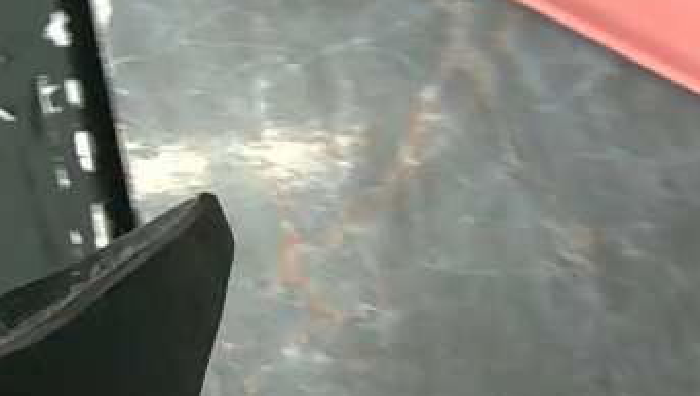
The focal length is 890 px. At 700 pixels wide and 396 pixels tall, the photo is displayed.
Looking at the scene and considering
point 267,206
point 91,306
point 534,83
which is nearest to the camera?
point 91,306

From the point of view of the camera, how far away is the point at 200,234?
13.8cm

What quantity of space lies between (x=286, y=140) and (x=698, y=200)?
11.3cm

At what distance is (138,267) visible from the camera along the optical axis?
0.117m

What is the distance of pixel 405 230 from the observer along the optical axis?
0.812ft

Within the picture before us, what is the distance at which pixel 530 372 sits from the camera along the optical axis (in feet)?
0.824

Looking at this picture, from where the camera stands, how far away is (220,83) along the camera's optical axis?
0.810ft

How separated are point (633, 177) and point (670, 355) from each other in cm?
5.2

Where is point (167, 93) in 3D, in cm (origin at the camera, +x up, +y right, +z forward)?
(2.9, -4.9, 25.1)

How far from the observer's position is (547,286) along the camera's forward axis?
0.800ft

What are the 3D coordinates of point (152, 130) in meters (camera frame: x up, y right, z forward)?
(0.019, -0.053, 0.254)

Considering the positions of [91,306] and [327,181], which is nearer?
[91,306]

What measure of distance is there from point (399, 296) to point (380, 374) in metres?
0.024

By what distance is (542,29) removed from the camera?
0.743 ft

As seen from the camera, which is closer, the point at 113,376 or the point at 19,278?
the point at 113,376

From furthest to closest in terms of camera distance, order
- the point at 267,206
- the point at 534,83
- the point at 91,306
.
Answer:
the point at 267,206 > the point at 534,83 > the point at 91,306

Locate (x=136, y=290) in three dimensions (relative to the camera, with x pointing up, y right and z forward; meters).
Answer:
(-0.011, -0.026, 0.116)

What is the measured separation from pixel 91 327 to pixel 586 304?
16.8 centimetres

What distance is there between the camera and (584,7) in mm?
219

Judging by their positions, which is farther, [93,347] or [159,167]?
[159,167]

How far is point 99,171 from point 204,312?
128mm

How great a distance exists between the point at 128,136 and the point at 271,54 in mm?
47

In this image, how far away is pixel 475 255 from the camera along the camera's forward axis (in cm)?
24.6
